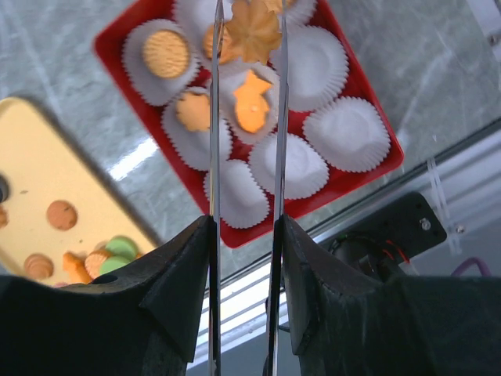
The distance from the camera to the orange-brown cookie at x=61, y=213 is 41 cm.
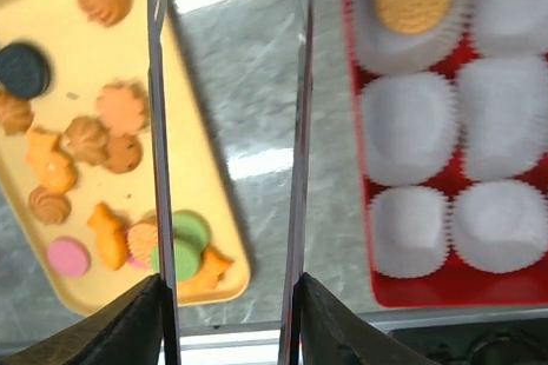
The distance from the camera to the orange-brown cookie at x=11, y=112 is 41 cm.
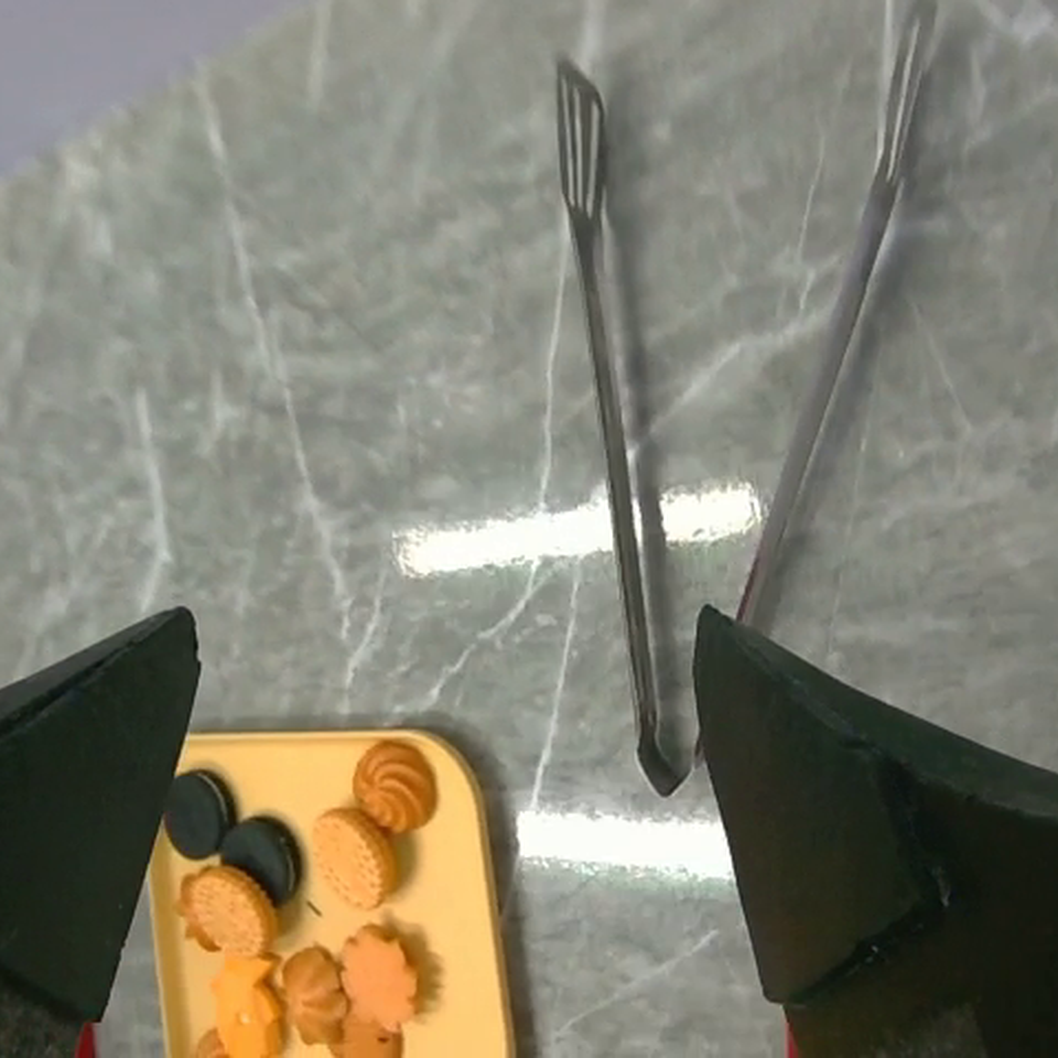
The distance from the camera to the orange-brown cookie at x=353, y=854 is 39 cm.
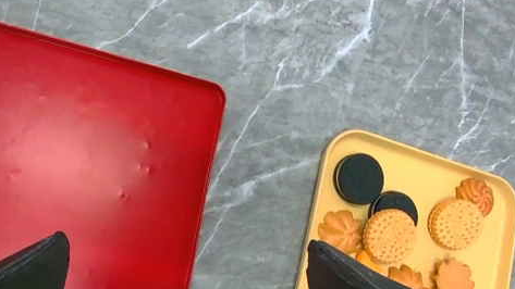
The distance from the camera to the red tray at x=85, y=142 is 33 cm.
